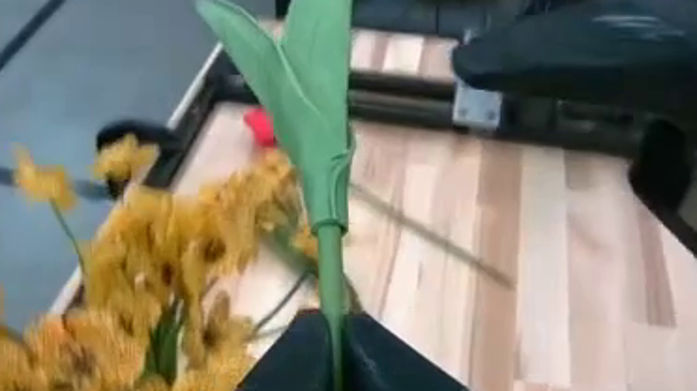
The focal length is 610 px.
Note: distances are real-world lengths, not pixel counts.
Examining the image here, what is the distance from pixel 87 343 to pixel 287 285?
1.256ft

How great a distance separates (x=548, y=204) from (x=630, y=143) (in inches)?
5.03

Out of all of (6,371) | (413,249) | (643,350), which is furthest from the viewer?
(413,249)

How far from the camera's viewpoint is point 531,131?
0.69 meters

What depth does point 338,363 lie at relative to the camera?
90 millimetres

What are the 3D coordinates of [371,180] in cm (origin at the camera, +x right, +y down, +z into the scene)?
(2.3, -1.5, 65.2)

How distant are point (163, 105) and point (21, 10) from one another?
39.86 inches

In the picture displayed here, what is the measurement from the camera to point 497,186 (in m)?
0.65

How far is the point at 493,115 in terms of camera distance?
2.300ft

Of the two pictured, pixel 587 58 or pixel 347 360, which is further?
pixel 587 58

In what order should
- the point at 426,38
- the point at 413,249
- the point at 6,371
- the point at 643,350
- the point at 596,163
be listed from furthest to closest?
1. the point at 426,38
2. the point at 596,163
3. the point at 413,249
4. the point at 643,350
5. the point at 6,371

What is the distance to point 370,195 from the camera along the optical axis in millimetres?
636

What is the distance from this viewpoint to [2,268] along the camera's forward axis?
5.178ft

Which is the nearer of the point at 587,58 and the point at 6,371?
the point at 587,58

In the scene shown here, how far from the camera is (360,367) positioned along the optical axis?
0.272ft

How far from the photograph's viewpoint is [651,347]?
52.6cm

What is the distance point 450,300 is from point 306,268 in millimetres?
133

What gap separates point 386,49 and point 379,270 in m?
0.36

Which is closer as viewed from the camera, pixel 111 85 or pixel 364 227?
pixel 364 227

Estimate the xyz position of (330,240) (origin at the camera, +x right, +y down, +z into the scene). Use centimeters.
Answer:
(-0.3, 0.8, 10.8)

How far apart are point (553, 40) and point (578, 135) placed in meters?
0.59

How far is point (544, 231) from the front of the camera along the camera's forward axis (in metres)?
0.61

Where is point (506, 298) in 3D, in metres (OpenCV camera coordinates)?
(0.139, 0.093, 0.554)
